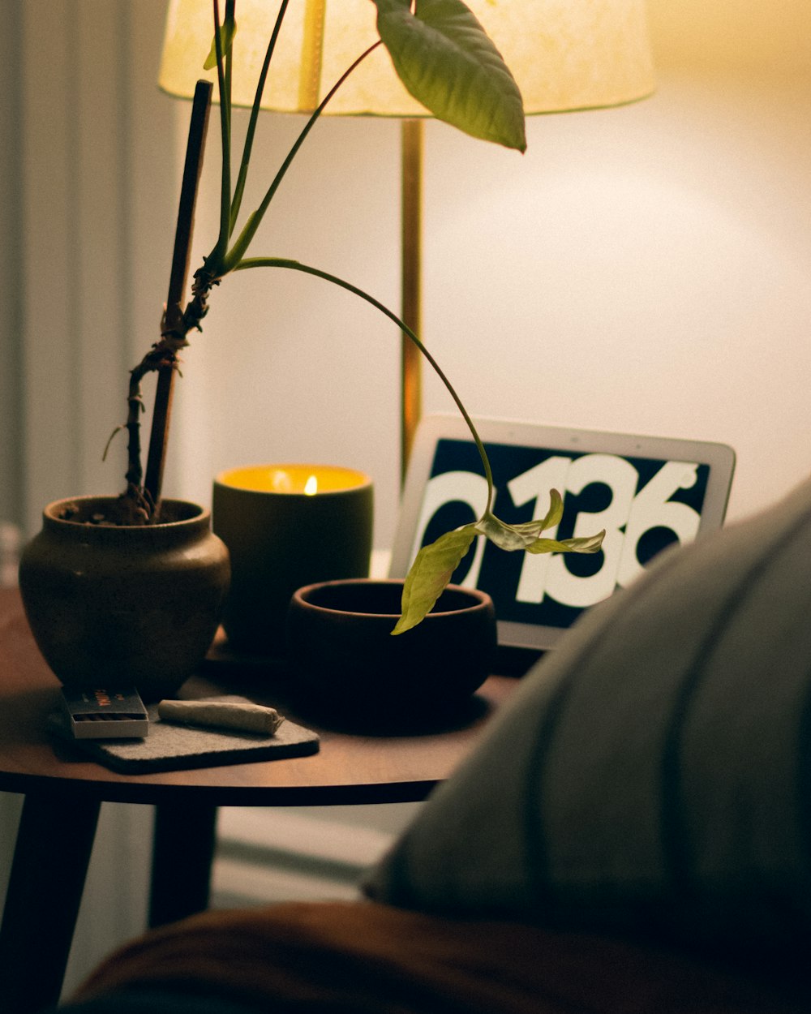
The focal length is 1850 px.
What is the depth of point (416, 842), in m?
0.622
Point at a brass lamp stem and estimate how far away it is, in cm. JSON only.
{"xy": [409, 284], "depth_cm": 116.6}
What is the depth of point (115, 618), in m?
0.905
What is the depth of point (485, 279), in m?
1.275
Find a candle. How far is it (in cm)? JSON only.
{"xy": [287, 540], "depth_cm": 99.6}
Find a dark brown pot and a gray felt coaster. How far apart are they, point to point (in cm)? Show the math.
Dark brown pot: pixel (122, 595), depth: about 90.2 cm
Gray felt coaster: pixel (190, 745), depth: about 87.0 cm
Offset across the image: about 7.9 cm
Depth offset = 90.2 - 87.0 = 3.2 cm
Straight-line distance = sqrt(offset across the image^2 + depth offset^2) = sqrt(7.9^2 + 3.2^2) = 8.5 cm
